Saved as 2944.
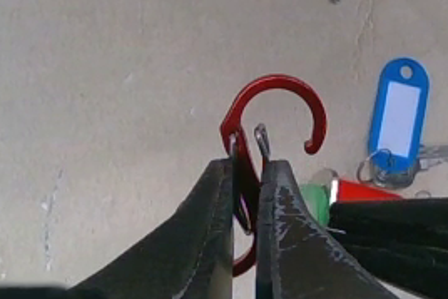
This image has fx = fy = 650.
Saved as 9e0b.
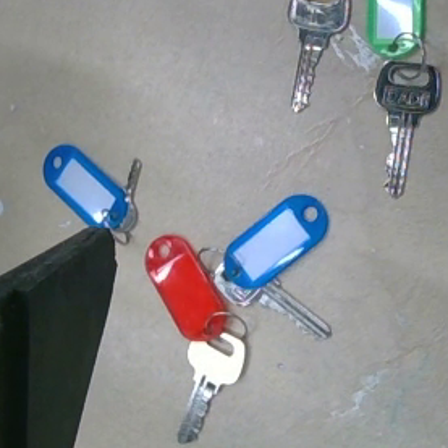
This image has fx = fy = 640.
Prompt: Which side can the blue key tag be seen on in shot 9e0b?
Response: Right.

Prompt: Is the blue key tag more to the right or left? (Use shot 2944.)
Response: Right.

